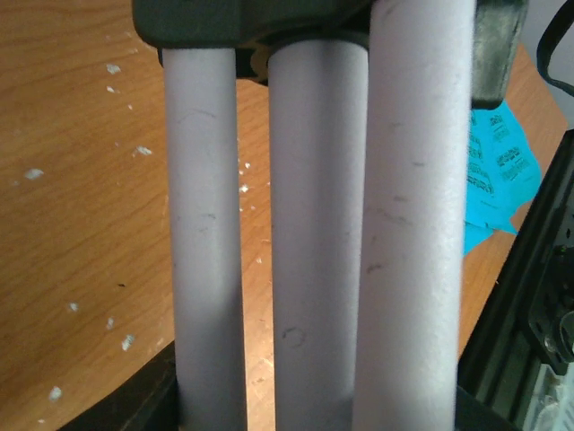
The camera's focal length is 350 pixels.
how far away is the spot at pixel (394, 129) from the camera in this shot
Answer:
around 4.7cm
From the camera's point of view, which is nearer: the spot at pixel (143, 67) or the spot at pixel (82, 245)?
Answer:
the spot at pixel (82, 245)
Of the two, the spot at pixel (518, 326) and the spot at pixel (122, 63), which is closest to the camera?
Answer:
the spot at pixel (122, 63)
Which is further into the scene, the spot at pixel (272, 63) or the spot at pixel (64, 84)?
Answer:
the spot at pixel (64, 84)
